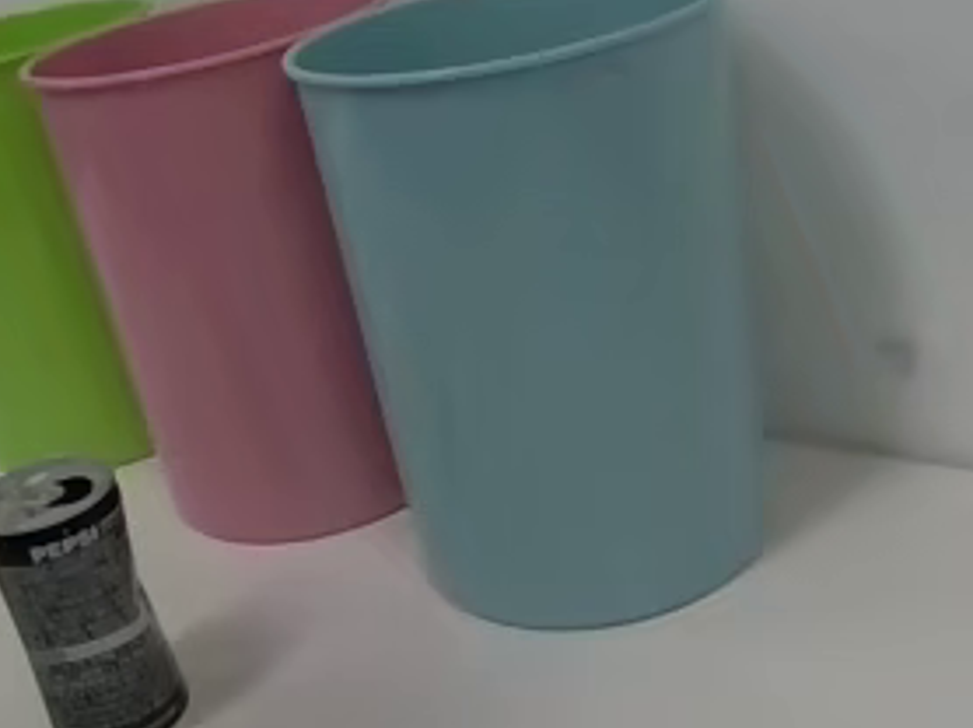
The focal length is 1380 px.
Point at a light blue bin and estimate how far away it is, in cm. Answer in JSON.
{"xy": [544, 246], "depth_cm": 46.1}
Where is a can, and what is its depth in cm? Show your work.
Pixel: (61, 551)
Edge pixels: (19, 630), (139, 583)
Span in the image = sqrt((139 - 19)^2 + (630 - 583)^2) = 129 px
True span: about 4.4 cm
Distance from the camera = focal length * true span / span in the image = 1380 * 4.4 / 129 = 47.1 cm
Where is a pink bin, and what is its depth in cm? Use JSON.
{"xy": [194, 176], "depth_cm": 55.4}
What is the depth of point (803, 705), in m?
0.47
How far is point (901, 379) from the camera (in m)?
0.59
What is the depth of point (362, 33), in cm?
55.8
